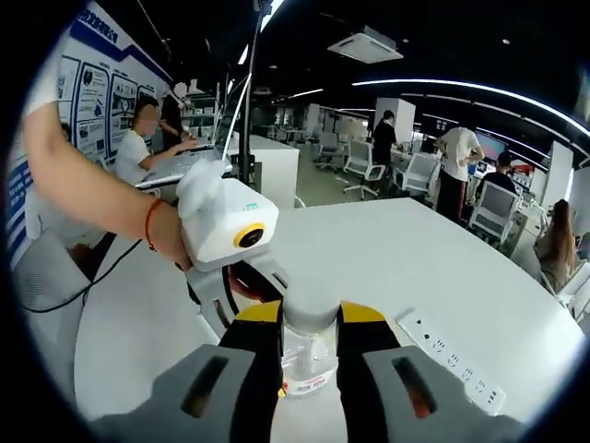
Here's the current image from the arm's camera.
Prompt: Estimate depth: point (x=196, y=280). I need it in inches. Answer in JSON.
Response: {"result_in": 5.2}

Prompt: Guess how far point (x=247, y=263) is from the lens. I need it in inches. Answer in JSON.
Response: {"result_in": 6.8}

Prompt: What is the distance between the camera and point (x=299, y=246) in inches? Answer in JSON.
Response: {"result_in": 17.2}

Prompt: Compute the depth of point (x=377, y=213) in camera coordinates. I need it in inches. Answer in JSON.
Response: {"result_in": 25.7}

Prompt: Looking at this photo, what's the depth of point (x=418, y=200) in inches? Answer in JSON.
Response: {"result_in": 100.1}

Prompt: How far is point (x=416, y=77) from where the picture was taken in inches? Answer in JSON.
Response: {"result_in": 115.7}

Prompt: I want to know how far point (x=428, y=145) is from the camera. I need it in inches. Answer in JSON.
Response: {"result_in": 96.8}

